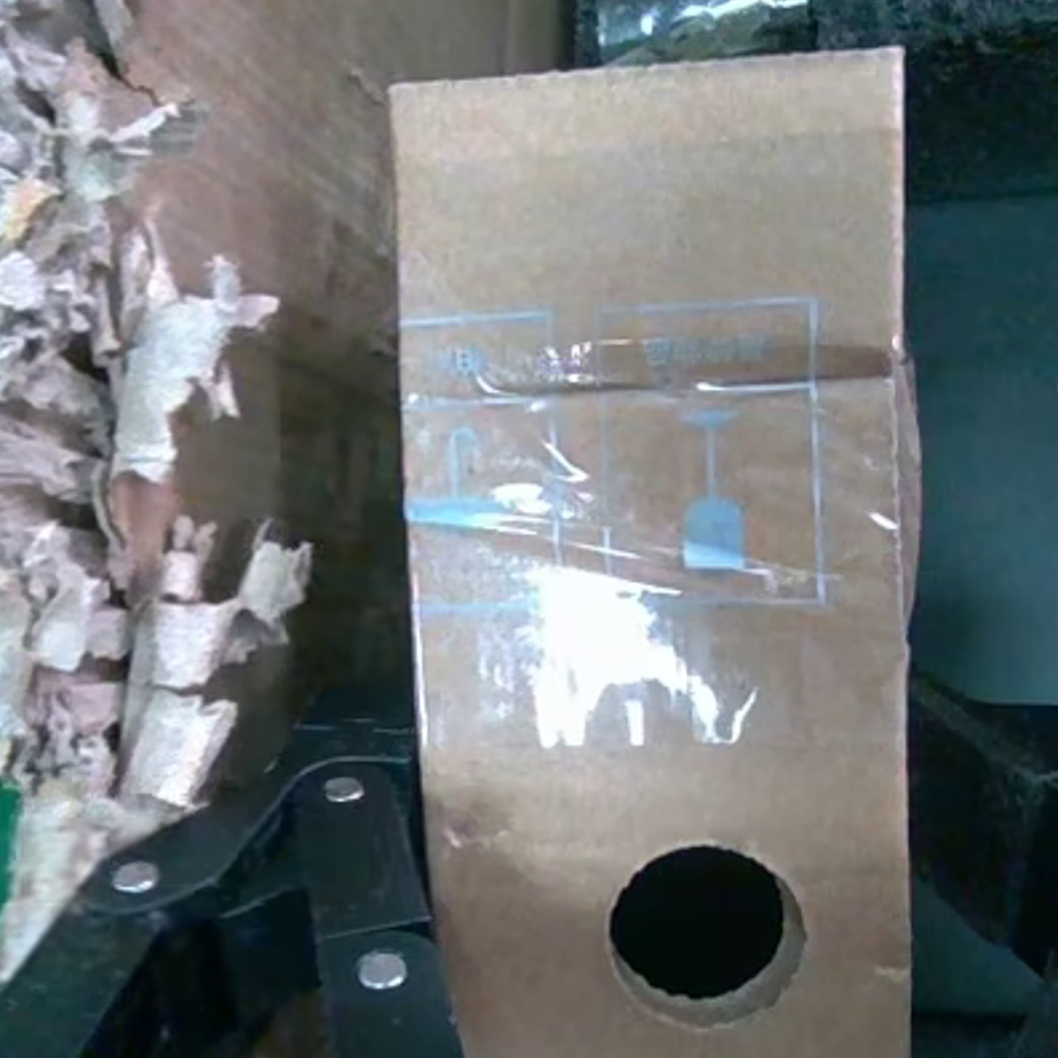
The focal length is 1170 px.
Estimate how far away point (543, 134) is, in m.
0.124
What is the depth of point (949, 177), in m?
0.304
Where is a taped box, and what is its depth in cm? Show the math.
Pixel: (658, 634)
Edges: (415, 626), (909, 605)
Apparent size = √((909 - 415)² + (626 - 605)²) = 494 px
Real size ≈ 5.3 cm
Distance from the camera = focal length × real size / apparent size = 1170 × 5.3 / 494 = 12.6 cm
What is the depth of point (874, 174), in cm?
12.1
